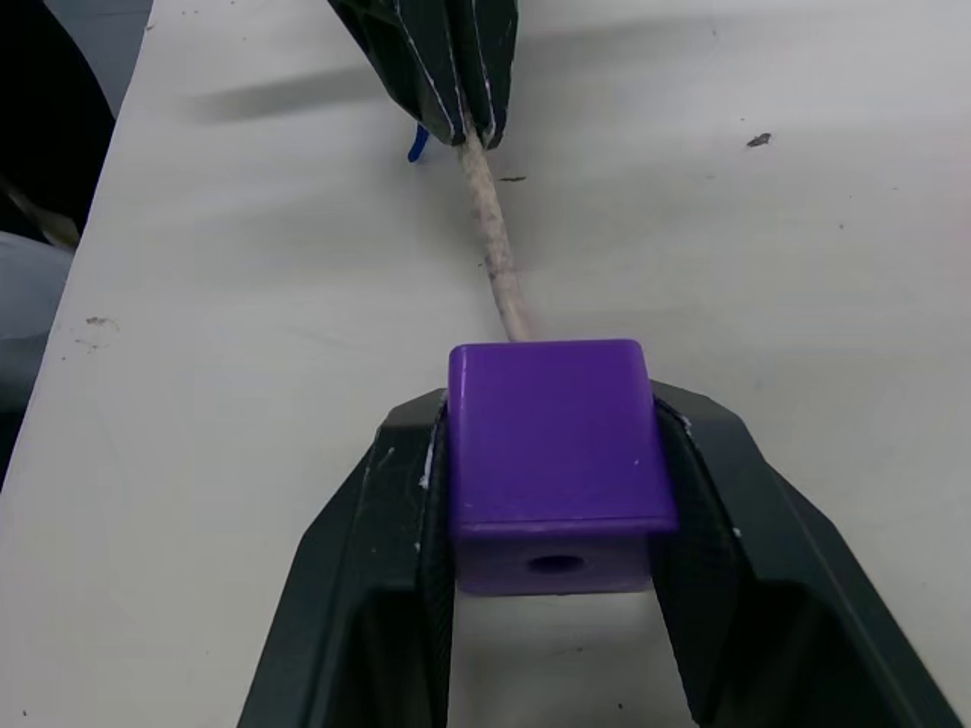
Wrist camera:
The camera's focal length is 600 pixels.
Work out how far the purple block located at (560,457) is from the camera's viewpoint. About 7 cm from the camera.
How wide is the purple block located at (560,457), so I know how far to open the claw? 3 cm wide.
